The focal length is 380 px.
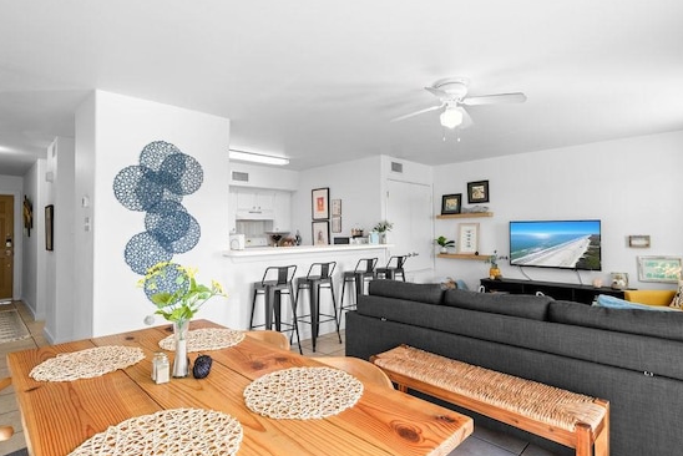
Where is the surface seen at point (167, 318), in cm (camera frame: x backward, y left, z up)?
(-142, 64, -33)

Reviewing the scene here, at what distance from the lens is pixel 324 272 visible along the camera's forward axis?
455 cm

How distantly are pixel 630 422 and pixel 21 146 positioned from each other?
6.74 metres

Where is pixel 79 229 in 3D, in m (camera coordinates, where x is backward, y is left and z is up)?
(-3.58, 2.42, -0.01)

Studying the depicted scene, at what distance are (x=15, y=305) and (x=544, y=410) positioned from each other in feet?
28.2

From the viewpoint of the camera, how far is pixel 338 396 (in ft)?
4.12

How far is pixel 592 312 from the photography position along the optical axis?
2092mm

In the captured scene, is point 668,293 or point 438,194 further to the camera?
point 438,194

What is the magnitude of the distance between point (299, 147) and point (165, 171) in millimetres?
2184

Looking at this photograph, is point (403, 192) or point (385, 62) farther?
point (403, 192)

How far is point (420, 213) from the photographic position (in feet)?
21.9

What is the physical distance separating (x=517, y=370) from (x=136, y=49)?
3.08 m

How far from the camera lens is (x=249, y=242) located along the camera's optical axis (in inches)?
286

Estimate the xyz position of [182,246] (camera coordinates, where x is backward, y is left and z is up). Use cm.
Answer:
(-359, 148, -17)

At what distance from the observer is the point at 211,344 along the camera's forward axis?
1857 millimetres

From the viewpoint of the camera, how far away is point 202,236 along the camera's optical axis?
3.72 metres

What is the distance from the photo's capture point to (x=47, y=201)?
5399 mm

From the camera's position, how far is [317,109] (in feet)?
12.1

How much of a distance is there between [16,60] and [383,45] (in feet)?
8.09

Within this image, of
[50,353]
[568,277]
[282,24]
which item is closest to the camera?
[50,353]

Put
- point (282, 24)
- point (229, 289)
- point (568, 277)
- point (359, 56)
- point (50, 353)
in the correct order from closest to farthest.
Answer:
point (50, 353) < point (282, 24) < point (359, 56) < point (229, 289) < point (568, 277)

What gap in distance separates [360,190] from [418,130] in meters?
1.84

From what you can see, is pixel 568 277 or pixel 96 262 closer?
pixel 96 262
